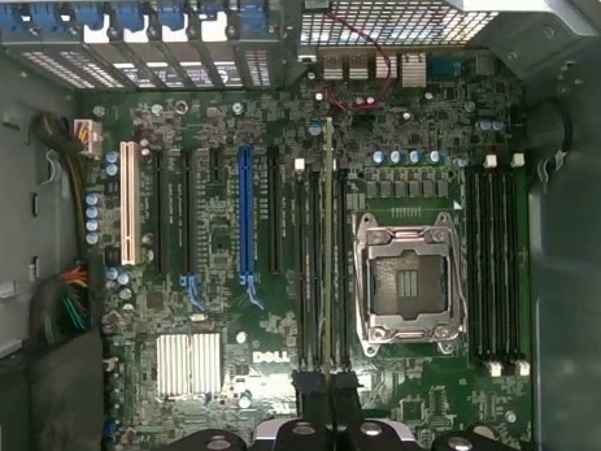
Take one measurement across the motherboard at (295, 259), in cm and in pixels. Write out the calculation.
Physical span ≈ 30.3 cm
Edge pixels: (107, 269), (525, 248)
Span in pixels = √((525 − 107)² + (269 − 248)²) = 419 px
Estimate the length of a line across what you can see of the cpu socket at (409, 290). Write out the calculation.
Physical span ≈ 8.2 cm
Edge pixels: (408, 226), (411, 341)
Span in pixels = √((411 − 408)² + (341 − 226)²) = 115 px
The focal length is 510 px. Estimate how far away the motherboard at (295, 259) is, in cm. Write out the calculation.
Depth = focal length × physical span / span in pixels = 510 × 30.3 / 419 = 36.9 cm
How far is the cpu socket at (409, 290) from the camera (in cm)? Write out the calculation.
Depth = focal length × physical span / span in pixels = 510 × 8.2 / 115 = 36.4 cm
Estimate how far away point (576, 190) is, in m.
0.315
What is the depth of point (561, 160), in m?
0.333
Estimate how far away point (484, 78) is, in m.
0.377
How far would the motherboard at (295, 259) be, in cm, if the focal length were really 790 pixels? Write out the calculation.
Depth = focal length × physical span / span in pixels = 790 × 30.3 / 419 = 57.1 cm
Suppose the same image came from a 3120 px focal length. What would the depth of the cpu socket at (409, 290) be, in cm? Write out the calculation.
Depth = focal length × physical span / span in pixels = 3120 × 8.2 / 115 = 222.5 cm
